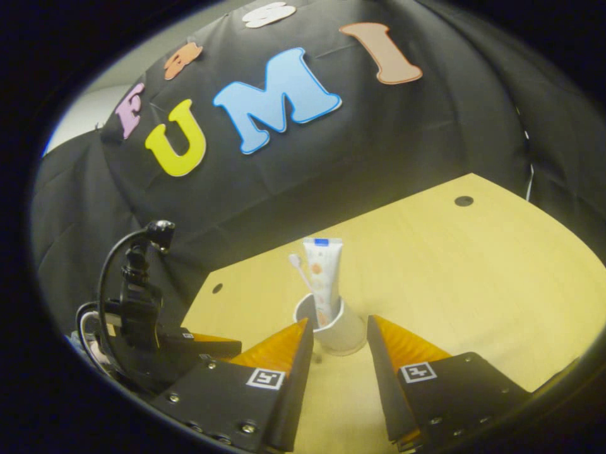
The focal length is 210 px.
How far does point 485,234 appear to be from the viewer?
0.926ft

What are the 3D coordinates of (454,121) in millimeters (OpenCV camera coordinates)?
(416, -367, 406)

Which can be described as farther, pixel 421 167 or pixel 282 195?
pixel 282 195

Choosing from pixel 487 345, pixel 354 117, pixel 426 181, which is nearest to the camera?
pixel 487 345

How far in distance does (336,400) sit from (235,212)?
709 mm

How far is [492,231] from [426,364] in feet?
1.26

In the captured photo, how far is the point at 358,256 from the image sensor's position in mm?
436

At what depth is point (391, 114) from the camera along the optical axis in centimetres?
44.8

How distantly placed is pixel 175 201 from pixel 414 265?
904 mm

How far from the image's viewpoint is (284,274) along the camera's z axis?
1.695 ft

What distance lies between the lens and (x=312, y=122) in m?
0.51

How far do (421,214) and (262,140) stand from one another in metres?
0.51

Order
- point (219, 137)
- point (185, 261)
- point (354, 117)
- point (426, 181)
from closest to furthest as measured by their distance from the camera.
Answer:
point (354, 117)
point (426, 181)
point (219, 137)
point (185, 261)

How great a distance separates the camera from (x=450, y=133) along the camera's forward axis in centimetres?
43.3

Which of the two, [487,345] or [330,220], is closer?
[487,345]

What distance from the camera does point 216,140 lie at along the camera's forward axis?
0.62m

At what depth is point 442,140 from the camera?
455 millimetres

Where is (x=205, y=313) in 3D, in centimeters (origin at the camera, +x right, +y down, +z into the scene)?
(-31.1, 29.1, 53.9)

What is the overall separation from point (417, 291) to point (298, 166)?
1.610 ft

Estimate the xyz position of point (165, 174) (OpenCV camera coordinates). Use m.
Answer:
(-0.591, -0.266, 0.722)

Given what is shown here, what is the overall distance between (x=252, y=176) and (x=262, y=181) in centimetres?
4.3

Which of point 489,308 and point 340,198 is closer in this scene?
point 489,308

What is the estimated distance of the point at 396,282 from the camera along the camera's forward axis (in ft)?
1.04
